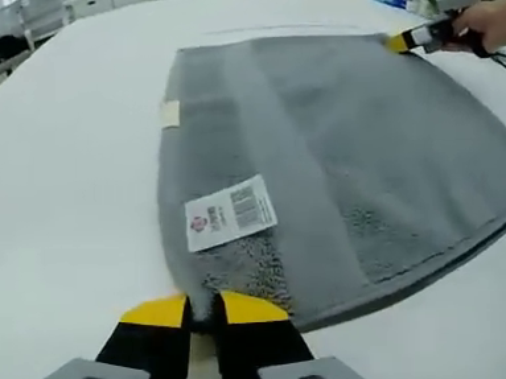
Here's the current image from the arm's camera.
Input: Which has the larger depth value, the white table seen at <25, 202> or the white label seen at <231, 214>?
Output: the white table
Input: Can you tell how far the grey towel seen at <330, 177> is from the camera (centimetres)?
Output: 16.3 cm
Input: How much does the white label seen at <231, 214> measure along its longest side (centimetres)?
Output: 4.9 cm
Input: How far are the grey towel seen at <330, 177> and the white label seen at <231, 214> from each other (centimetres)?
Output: 6.6 cm
